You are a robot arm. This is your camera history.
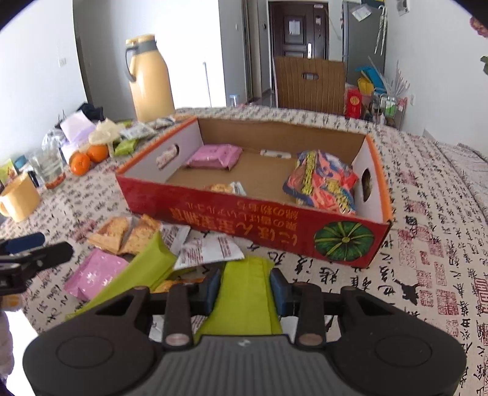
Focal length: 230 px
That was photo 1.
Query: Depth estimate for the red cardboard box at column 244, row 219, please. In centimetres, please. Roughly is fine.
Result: approx. 23 cm
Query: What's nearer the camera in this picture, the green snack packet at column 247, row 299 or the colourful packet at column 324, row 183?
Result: the green snack packet
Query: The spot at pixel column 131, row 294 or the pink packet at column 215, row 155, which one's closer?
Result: the spot at pixel column 131, row 294
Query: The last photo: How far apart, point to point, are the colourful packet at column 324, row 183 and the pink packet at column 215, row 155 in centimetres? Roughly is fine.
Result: approx. 21 cm
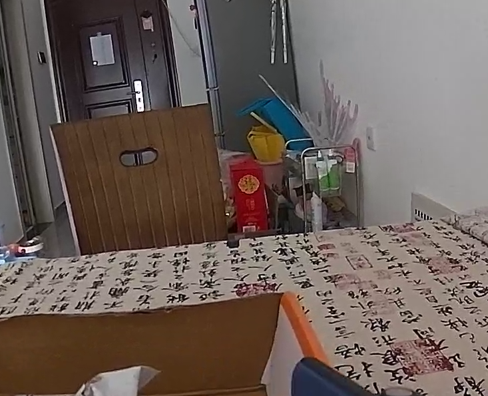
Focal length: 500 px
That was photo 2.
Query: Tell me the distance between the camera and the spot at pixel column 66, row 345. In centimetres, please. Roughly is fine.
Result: approx. 30 cm
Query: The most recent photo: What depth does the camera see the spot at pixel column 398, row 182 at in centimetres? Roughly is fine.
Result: approx. 170 cm
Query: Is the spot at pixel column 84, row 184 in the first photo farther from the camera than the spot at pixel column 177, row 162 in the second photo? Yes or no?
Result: no
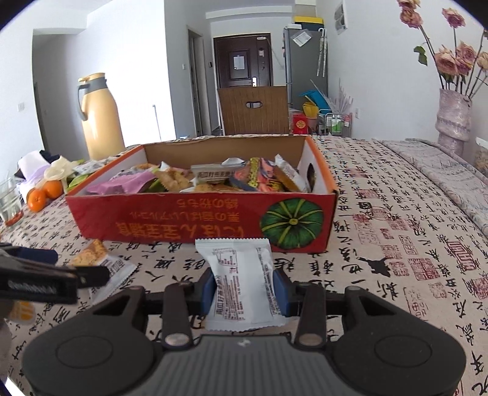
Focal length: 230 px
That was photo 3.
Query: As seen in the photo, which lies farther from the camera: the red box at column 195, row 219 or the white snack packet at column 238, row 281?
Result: the red box
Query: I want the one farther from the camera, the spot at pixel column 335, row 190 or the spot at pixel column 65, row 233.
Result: the spot at pixel column 65, row 233
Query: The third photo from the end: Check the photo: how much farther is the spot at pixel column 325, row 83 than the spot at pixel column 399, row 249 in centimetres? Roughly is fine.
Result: approx. 84 cm
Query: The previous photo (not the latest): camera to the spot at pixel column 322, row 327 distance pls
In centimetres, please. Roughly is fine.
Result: approx. 41 cm
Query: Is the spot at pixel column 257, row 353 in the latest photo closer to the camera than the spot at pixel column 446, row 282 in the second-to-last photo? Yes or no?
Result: yes
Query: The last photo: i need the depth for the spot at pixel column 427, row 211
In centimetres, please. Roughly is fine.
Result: approx. 28 cm
